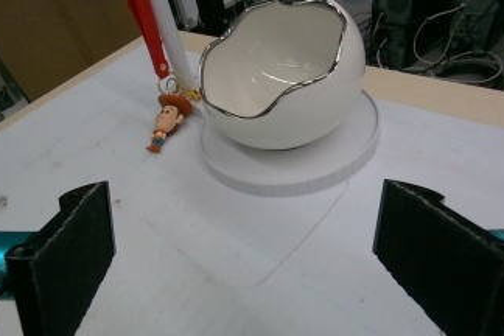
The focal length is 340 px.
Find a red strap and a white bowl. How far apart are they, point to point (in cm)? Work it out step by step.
Red strap: pixel (147, 24), depth ~ 33.8 cm
White bowl: pixel (282, 66), depth ~ 31.6 cm
Gap across the image ~ 14.0 cm
Depth gap = 33.8 - 31.6 = 2.2 cm
Straight-line distance = sqrt(gap across the image**2 + depth gap**2) = sqrt(14.0**2 + 2.2**2) = 14.2 cm
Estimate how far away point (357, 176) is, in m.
0.271
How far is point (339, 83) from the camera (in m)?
0.232
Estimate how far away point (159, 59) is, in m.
0.364
